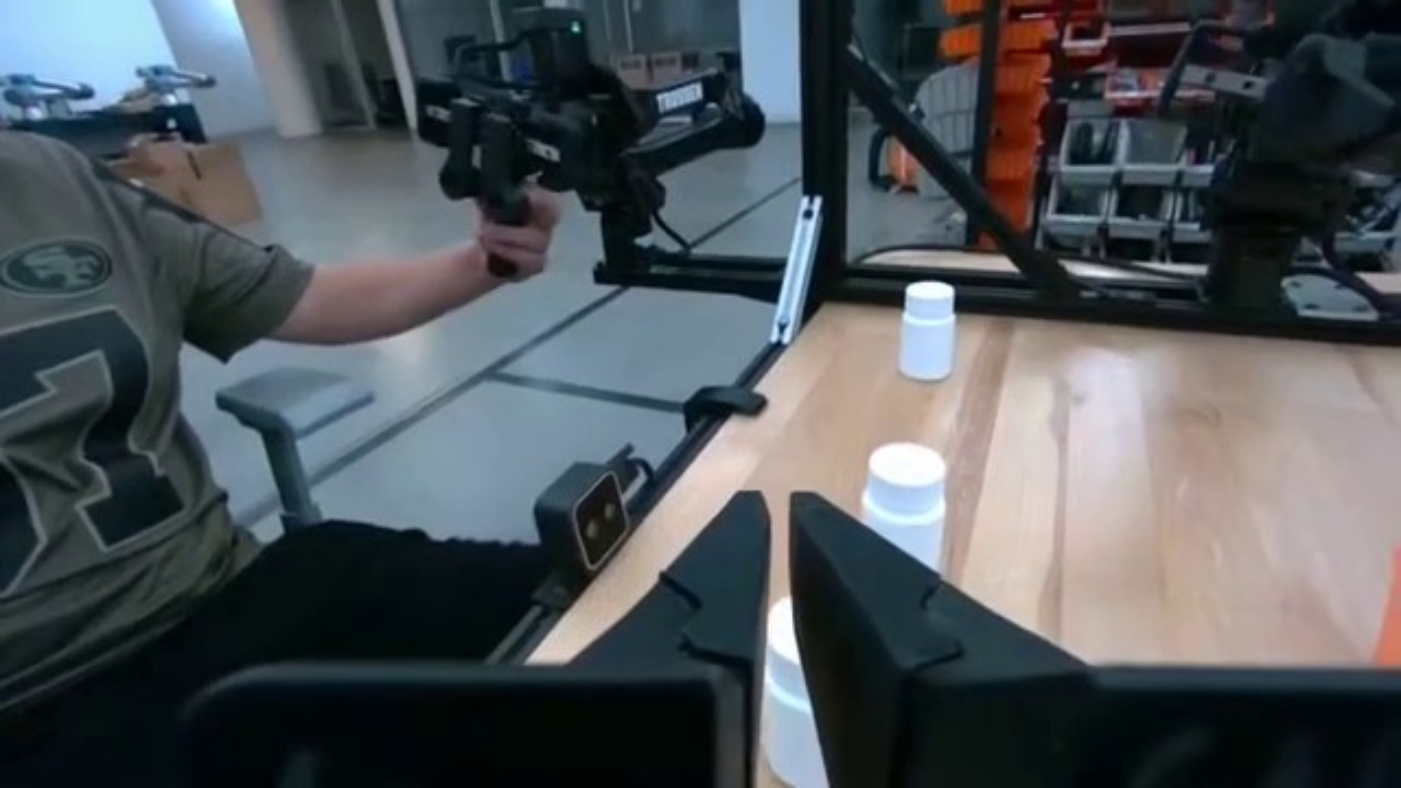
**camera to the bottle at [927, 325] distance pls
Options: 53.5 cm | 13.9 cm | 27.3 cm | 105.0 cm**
53.5 cm

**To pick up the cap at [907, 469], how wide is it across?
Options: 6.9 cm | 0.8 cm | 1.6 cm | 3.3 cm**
3.3 cm

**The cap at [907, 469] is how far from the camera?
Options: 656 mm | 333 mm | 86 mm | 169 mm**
333 mm

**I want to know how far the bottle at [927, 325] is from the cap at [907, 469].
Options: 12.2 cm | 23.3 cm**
23.3 cm

